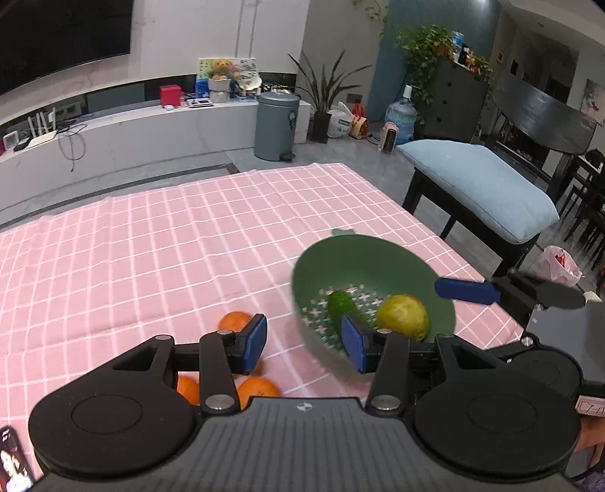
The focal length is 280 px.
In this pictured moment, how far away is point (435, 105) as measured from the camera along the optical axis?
7.599ft

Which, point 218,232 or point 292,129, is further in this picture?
point 292,129

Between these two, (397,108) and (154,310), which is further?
(397,108)

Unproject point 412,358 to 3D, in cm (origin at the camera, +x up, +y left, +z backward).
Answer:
(-3.8, -3.9, -9.1)

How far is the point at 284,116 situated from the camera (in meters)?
1.496

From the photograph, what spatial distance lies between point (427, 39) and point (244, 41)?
168.6 centimetres

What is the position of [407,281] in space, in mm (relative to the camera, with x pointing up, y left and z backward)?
(-39, -143, -371)

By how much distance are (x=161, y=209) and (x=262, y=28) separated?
67.91 inches

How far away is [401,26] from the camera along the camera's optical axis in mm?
1814

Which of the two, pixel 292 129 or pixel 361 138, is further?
pixel 361 138

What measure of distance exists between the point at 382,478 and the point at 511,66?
5.359 metres

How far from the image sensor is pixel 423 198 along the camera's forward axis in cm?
162.0

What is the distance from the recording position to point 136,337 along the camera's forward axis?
0.291m

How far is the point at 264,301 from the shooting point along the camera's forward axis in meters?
0.364

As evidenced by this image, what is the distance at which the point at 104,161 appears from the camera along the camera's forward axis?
4.233 ft

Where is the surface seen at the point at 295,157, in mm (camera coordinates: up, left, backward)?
(629, 52, -1787)

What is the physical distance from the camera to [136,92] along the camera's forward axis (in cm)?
134.3

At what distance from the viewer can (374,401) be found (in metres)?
0.061

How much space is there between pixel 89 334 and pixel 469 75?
348.2 centimetres

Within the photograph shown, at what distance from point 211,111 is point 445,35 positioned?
7.619ft

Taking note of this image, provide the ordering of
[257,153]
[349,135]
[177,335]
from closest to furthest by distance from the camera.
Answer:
[177,335] < [257,153] < [349,135]

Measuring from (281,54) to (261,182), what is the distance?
1644 millimetres

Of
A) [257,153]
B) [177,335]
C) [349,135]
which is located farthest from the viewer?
[349,135]
